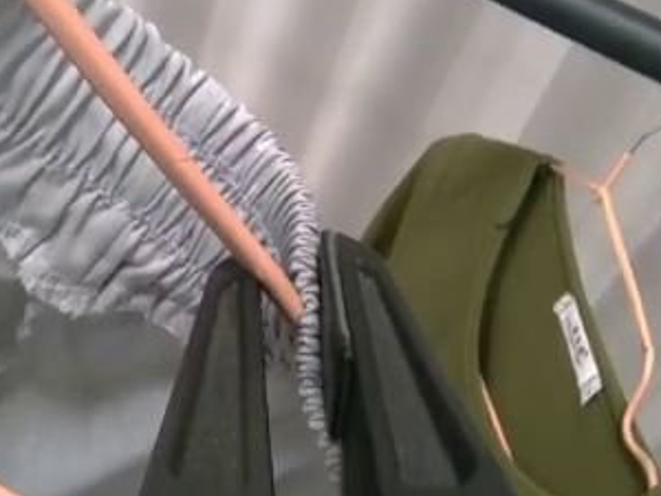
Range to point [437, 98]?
104.7 centimetres
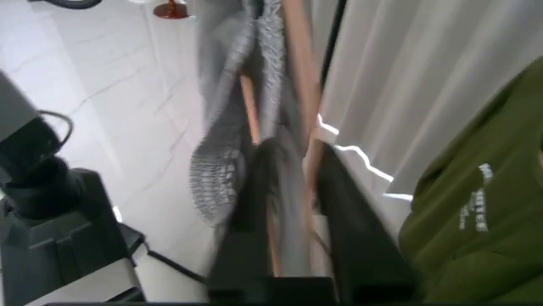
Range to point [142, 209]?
127.3 centimetres
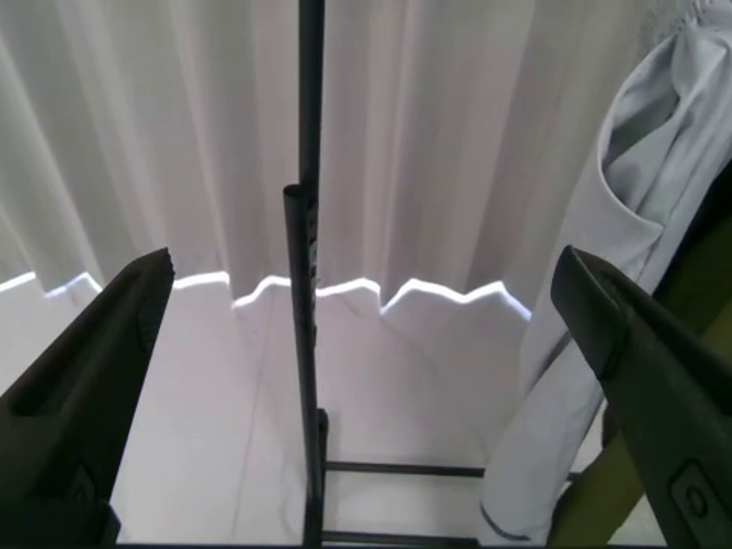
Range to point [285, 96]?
106.7 centimetres
